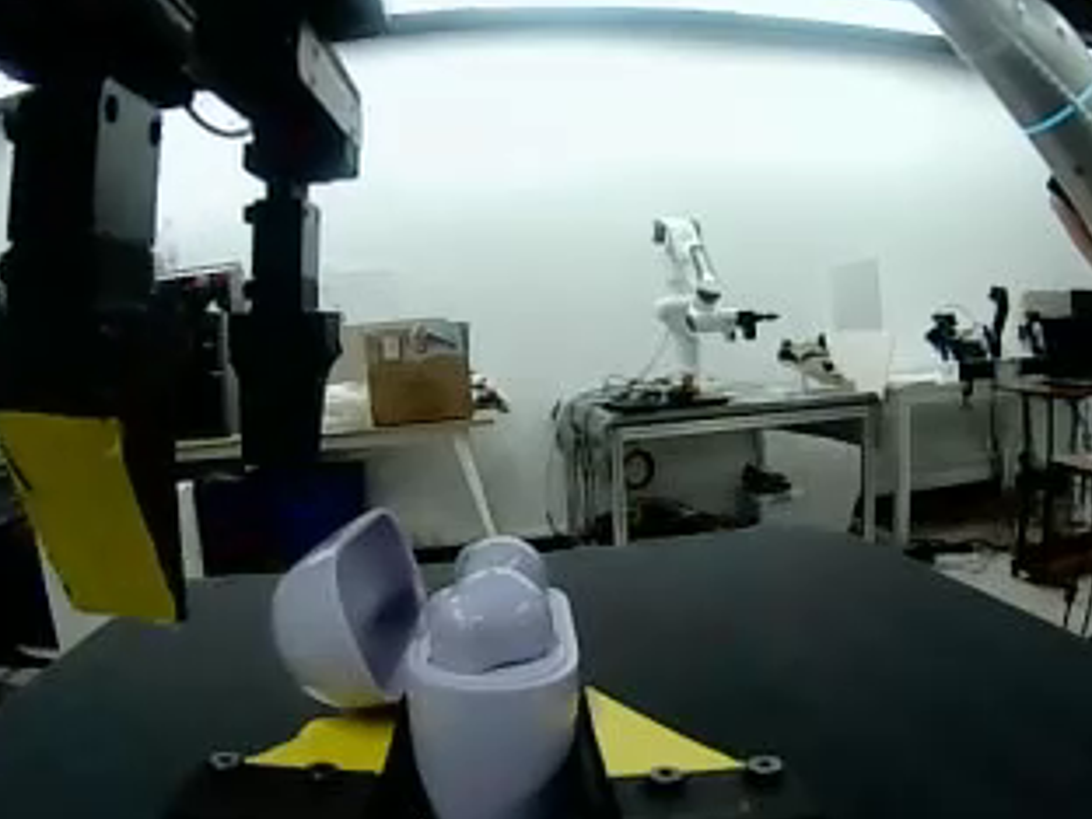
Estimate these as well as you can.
### what is distance of the box at [411, 358] to the camera
(Unit: metres) Round it.
2.5 metres

### Is the breadth of the box at [411, 358] smaller than 0.6 metres? (yes/no)
yes

